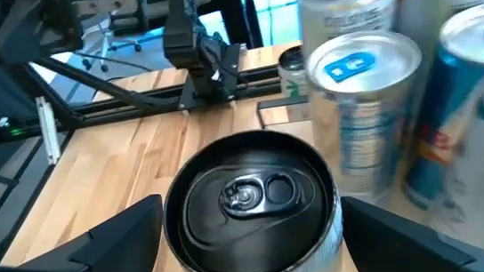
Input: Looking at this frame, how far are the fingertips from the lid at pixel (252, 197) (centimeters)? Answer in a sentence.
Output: Right now, the lid at pixel (252, 197) is 1.8 cm from the gripper tips.
